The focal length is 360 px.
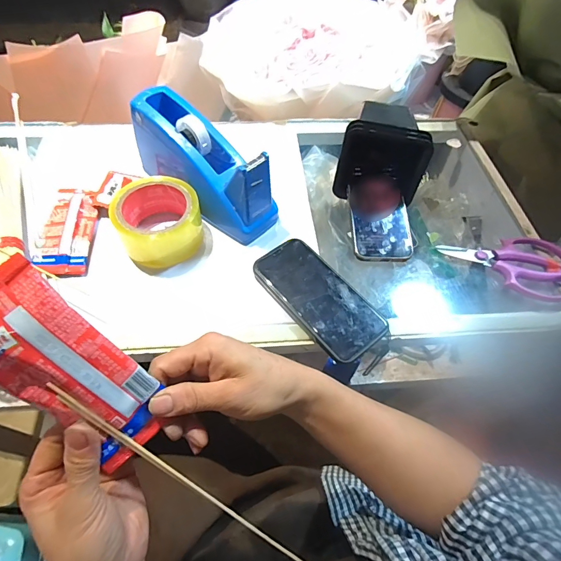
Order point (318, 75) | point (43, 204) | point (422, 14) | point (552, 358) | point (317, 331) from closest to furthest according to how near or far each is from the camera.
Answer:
1. point (317, 331)
2. point (43, 204)
3. point (318, 75)
4. point (552, 358)
5. point (422, 14)

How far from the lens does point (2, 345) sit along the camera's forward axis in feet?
0.605

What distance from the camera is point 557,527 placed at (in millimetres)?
241

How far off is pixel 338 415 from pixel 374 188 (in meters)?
0.316

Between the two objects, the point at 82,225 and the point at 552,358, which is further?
the point at 552,358

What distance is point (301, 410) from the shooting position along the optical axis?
283 mm

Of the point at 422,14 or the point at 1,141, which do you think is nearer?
the point at 1,141

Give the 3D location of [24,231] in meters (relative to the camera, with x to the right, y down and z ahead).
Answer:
(-0.318, -0.061, 0.430)

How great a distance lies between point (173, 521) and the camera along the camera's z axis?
432mm

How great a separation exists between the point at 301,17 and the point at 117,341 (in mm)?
906

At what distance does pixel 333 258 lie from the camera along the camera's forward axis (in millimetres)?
556

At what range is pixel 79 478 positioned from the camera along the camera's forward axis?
0.209 metres

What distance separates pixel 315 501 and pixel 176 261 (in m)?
0.364

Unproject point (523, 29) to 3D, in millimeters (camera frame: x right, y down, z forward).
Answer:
(347, -359, 527)

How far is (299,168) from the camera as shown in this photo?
0.542 meters

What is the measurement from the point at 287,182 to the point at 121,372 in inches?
15.03

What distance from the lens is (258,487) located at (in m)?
0.499

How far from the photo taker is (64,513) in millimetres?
207

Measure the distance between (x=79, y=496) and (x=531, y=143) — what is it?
31.26 inches

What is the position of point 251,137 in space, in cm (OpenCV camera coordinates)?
(-4.8, -23.2, 57.7)

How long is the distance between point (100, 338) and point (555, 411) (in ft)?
3.304

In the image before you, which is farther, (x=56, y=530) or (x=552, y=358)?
(x=552, y=358)

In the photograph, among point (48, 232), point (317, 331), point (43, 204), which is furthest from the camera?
point (43, 204)
